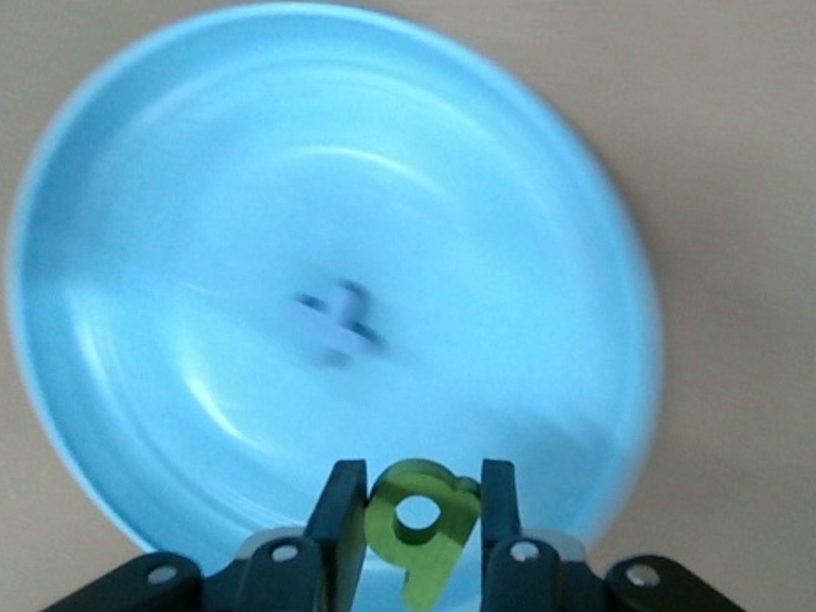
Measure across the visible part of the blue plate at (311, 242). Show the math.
Actual size: about 20.0 cm
Opposite edges: (8, 306), (643, 253)
Apparent size = sqrt((643 - 8)^2 + (306 - 253)^2) = 637 px
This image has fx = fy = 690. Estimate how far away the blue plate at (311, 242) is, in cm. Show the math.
Depth = focal length * actual size / apparent size = 690 * 20.0 / 637 = 21.7 cm
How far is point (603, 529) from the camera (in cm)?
22.7
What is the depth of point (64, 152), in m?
0.20
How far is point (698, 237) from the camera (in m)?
0.20
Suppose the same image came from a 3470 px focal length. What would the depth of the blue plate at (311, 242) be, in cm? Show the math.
Depth = focal length * actual size / apparent size = 3470 * 20.0 / 637 = 108.9 cm
